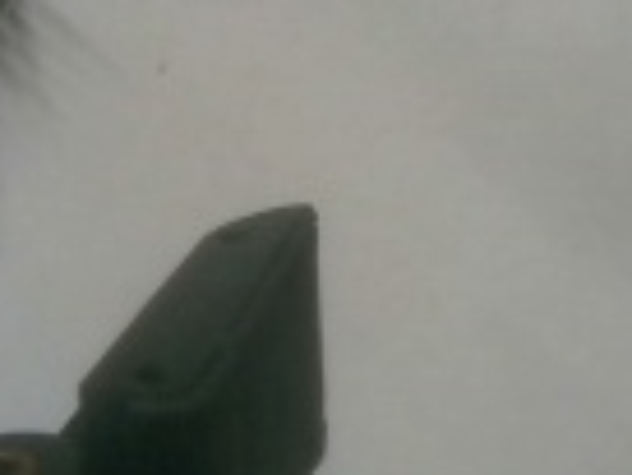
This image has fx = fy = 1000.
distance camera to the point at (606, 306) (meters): 0.19
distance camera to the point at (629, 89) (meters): 0.20
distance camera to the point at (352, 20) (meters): 0.23
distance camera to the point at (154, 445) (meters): 0.07
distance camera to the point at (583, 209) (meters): 0.19
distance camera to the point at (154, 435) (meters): 0.07
